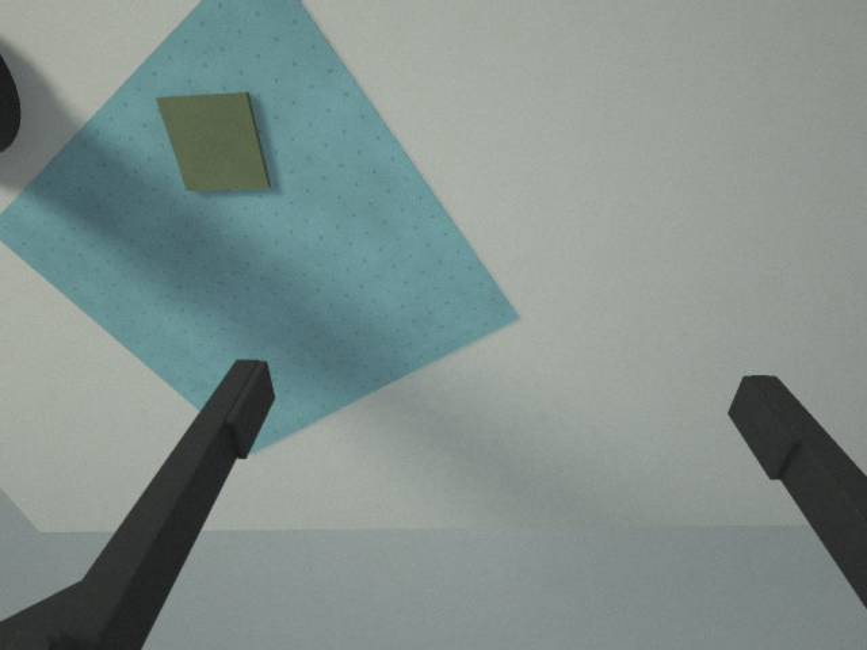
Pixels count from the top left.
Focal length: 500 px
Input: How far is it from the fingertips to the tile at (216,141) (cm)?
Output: About 25.3 cm
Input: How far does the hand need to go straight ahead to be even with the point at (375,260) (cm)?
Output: About 20.4 cm
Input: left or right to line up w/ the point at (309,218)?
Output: Left
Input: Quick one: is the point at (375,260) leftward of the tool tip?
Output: Yep
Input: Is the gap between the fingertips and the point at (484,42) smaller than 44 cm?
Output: Yep
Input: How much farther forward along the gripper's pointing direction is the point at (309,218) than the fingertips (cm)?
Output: About 20.6 cm
